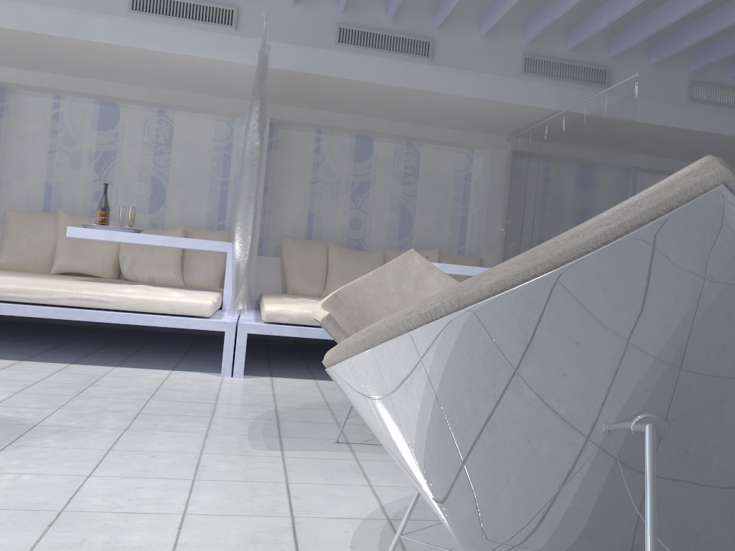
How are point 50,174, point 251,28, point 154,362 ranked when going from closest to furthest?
point 154,362
point 251,28
point 50,174

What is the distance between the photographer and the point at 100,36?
4242mm

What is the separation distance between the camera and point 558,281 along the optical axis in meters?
0.68

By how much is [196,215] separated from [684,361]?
5.21 metres

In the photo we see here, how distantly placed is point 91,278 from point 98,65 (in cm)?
161

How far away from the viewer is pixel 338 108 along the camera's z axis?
5375 mm

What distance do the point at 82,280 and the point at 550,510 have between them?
14.0 ft

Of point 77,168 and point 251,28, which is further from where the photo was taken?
point 77,168

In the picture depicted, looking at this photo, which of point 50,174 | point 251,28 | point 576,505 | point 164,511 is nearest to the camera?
point 576,505

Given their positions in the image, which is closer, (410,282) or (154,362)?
(410,282)

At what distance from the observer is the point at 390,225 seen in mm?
5830

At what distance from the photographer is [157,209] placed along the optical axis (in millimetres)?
5471

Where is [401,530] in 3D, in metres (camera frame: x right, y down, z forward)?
(0.07, 0.52, 1.30)

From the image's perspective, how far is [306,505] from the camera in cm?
166

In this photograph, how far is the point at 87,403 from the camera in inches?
100

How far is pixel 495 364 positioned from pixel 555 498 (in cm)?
22

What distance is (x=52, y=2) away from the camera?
4188 mm

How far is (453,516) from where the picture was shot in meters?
0.92

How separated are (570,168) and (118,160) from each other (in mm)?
3685

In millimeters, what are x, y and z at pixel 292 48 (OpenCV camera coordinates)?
(-526, -1594, 4465)

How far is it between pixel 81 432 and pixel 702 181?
208 cm

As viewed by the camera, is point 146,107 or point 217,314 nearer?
point 217,314

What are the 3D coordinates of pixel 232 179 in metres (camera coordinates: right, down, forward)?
(-1.18, -0.84, 5.58)
